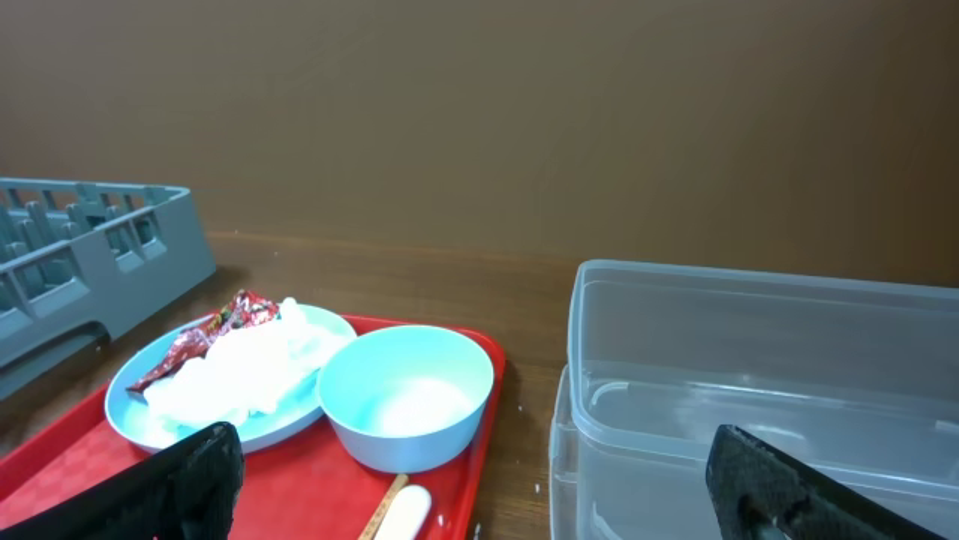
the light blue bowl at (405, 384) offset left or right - 57 millimetres to the left
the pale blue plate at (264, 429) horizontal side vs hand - left
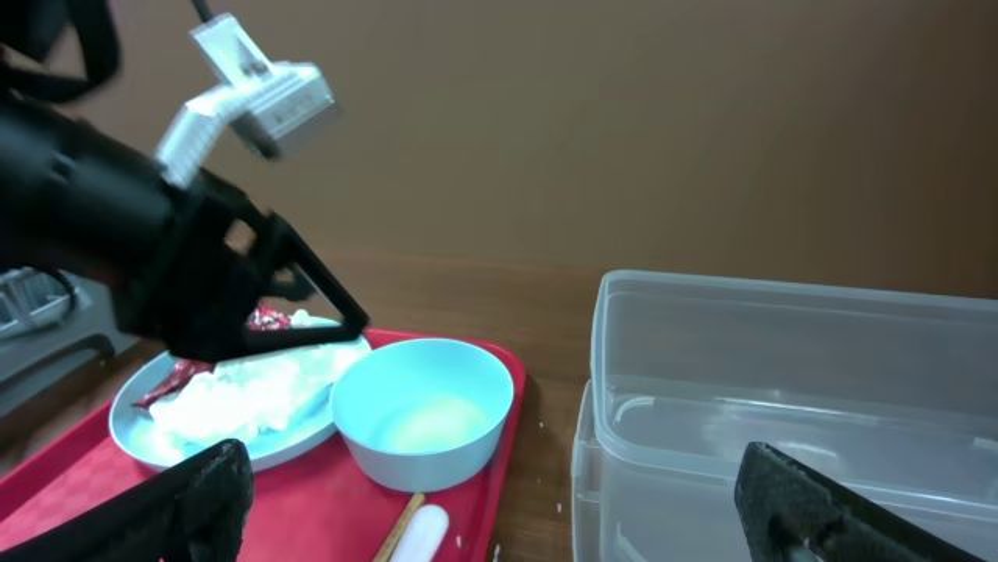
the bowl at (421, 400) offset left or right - 57 millimetres to the left
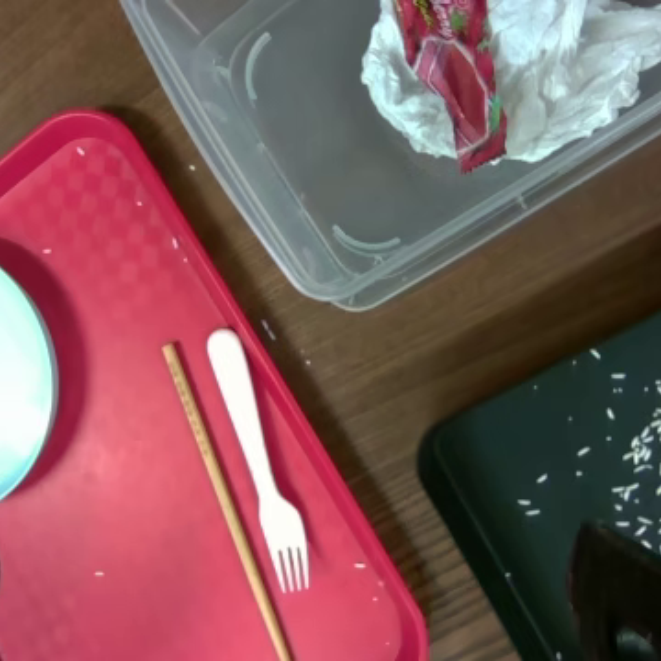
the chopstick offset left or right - 71 millimetres to the left
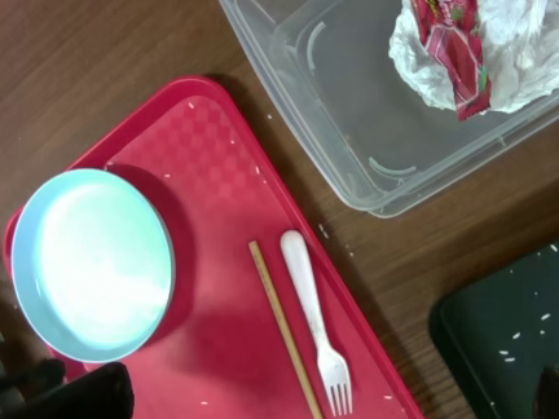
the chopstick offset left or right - 71 millimetres to the left
